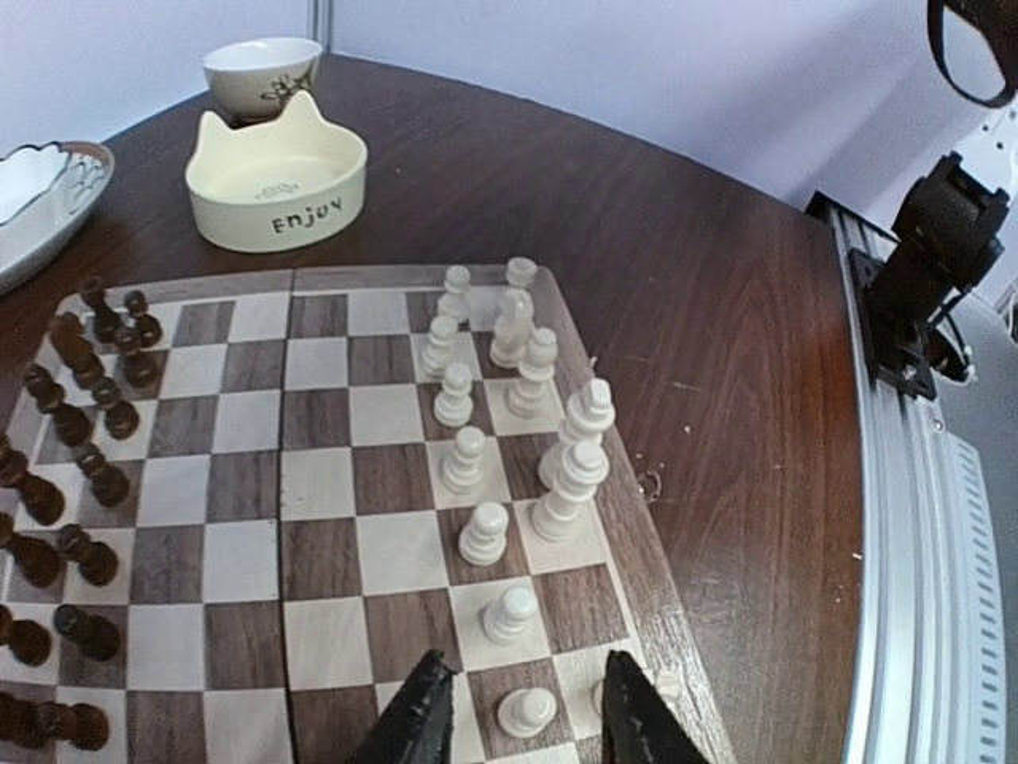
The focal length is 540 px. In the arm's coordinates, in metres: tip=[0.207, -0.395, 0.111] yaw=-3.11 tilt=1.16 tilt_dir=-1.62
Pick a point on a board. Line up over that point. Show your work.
Board: at (283, 532)
Going straight down, the gripper lands at: (488, 721)
Gap right in the image ≈ -0.077 m
Gap up in the image ≈ 0.057 m
Image right, in the arm's axes = (cos(yaw), sin(yaw)) = (cos(-3.11), sin(-3.11)) = (-1.000, -0.032)
Image up, in the arm's axes = (-sin(yaw), cos(yaw)) = (0.032, -1.000)
Move = gap right · image right + gap up · image up = -0.077 · (-1.000, -0.032) + 0.057 · (0.032, -1.000) = (0.079, -0.055) m
Target = tip + move = (0.207, -0.395) + (0.079, -0.055) = (0.286, -0.450) m
Length of the move = √(0.079² + (-0.055)²) = 0.096 m
Already lined up (within 0.02 m)? 0.096 ≥ 0.02, so no
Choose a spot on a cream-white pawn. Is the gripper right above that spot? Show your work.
Cream-white pawn: at (454, 405)
Going straight down, the gripper lands at: (488, 721)
Gap right in the image ≈ -0.021 m
Gap up in the image ≈ 0.119 m
Image right, in the arm's axes = (cos(yaw), sin(yaw)) = (cos(-3.11), sin(-3.11)) = (-1.000, -0.032)
Image up, in the arm's axes = (-sin(yaw), cos(yaw)) = (0.032, -1.000)
Move = gap right · image right + gap up · image up = -0.021 · (-1.000, -0.032) + 0.119 · (0.032, -1.000) = (0.025, -0.118) m
Target = tip + move = (0.207, -0.395) + (0.025, -0.118) = (0.232, -0.513) m
Length of the move = √(0.025² + (-0.118)²) = 0.121 m
Lined up (within 0.02 m)? 0.121 ≥ 0.02, so no
